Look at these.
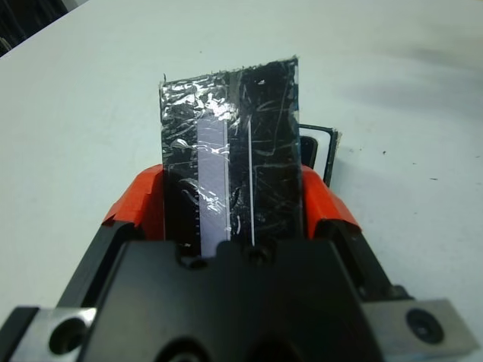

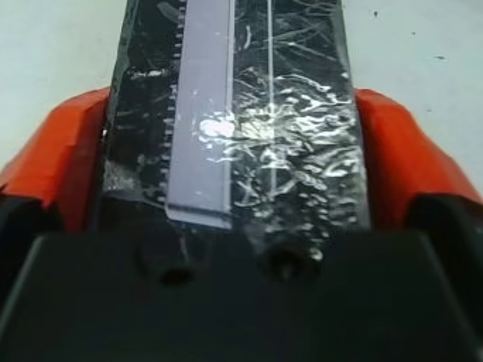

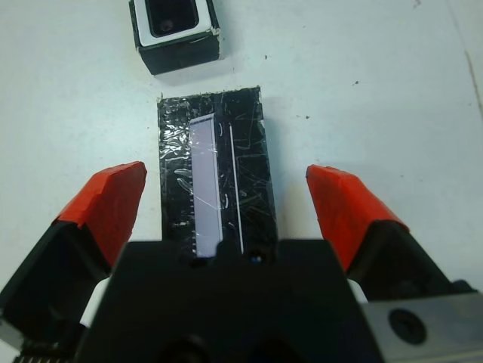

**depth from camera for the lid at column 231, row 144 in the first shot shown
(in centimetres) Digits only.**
10.2

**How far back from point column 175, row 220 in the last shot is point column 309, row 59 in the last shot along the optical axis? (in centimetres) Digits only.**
3.4

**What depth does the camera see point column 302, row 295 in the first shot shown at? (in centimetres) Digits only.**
4.9

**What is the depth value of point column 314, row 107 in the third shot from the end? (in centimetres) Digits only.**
15.7

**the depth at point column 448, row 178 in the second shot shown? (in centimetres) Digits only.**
8.6

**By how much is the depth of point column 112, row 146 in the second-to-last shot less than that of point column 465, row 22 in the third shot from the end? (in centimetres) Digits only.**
11.4

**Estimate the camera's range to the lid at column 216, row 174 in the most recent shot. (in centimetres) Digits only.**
10.8

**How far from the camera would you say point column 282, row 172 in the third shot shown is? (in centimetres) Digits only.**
13.4

